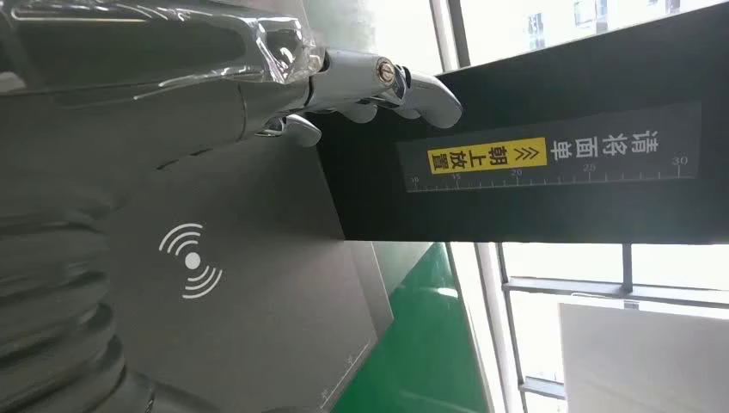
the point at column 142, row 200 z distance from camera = 22.9 centimetres.
